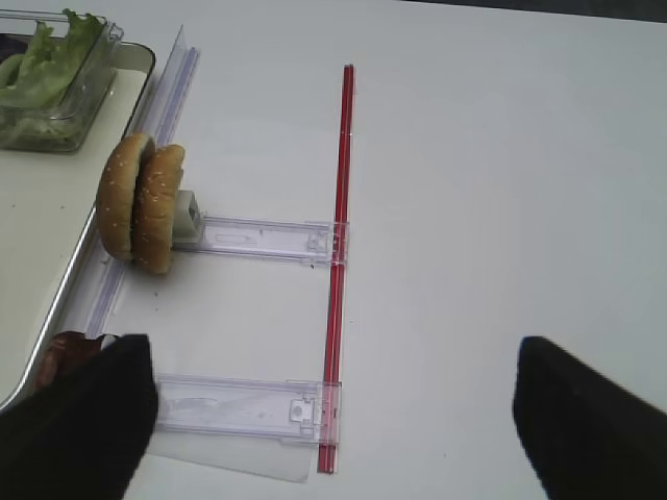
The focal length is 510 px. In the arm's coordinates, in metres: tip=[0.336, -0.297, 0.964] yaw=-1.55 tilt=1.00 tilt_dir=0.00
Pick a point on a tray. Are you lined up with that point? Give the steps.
Tray: pixel (47, 226)
Spot straight below the gripper: below the image
Error right in the image ≈ -0.213 m
Error up in the image ≈ 0.191 m
Image right, in the arm's axes = (cos(yaw), sin(yaw)) = (cos(-1.55), sin(-1.55)) = (0.021, -1.000)
Image up, in the arm's axes = (-sin(yaw), cos(yaw)) = (1.000, 0.021)
Move = error right × image right + error up × image up = -0.213 × (0.021, -1.000) + 0.191 × (1.000, 0.021) = (0.187, 0.217) m
New position = tip + move = (0.336, -0.297) + (0.187, 0.217) = (0.523, -0.080) m
Length of the move = √(0.187² + 0.217²) = 0.286 m
Lined up (within 0.02 m)? 0.286 ≥ 0.02, so no
